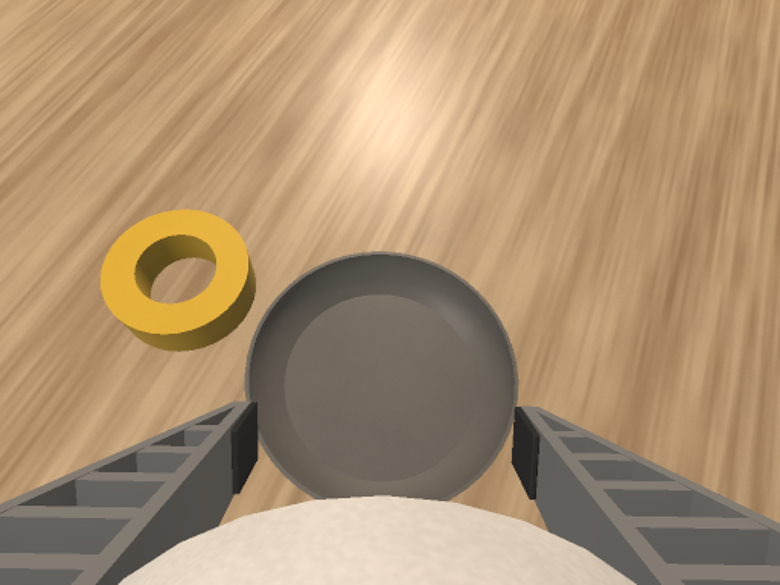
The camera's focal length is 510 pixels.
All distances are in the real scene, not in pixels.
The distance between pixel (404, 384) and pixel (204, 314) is 83 mm.
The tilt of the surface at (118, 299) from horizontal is 0 degrees.
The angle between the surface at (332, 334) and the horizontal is 0 degrees.
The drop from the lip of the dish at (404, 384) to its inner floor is 15 mm.
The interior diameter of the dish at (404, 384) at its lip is 100 mm.
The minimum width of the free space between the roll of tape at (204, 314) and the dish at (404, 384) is 13 mm.
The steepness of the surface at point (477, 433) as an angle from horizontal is 39 degrees.
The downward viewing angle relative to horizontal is 63 degrees.
